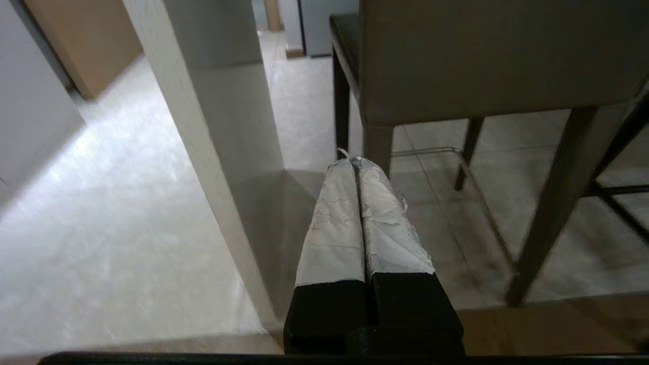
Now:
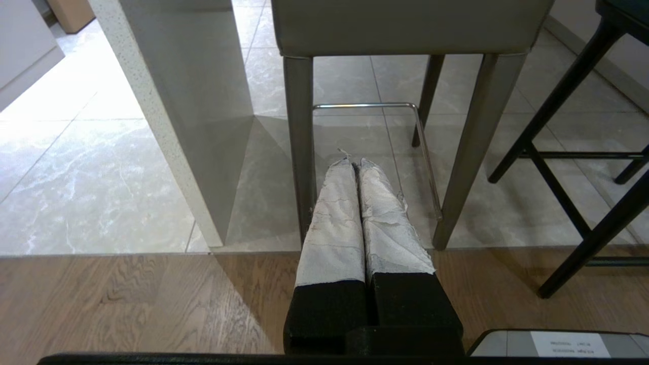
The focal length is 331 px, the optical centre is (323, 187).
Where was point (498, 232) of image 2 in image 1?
[572, 280]
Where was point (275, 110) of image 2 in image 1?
[306, 162]
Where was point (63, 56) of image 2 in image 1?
[83, 123]
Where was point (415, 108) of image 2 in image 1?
[457, 152]
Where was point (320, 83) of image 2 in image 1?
hidden
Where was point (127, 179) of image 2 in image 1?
[162, 251]
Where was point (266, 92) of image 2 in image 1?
[293, 144]
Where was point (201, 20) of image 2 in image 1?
[247, 88]
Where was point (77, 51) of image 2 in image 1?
[97, 118]
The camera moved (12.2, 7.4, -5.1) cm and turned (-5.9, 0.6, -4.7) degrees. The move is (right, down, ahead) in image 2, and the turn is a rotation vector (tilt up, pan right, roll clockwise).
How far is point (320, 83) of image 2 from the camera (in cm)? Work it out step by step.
Match in image 1: hidden, so can't triangulate
Depth by eye ~ 144.0 cm
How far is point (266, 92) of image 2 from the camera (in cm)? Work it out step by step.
Match in image 1: (293, 144)
Lens distortion: small
Corrected for the turn = (293, 144) rotated by (5.9, -0.6, 4.7) degrees = (294, 106)
Shift in x = 294 - 266 = 28 px
Pixels from centre = 294 - 323 = -29 px
Depth = (focal length * move right - pixels from centre * move ahead) / shift = (331 * 12.2 - (-29) * (-5.1)) / 28 = (4038.2 - 147.9) / 28 = 3890.3 / 28 = 138.9 cm
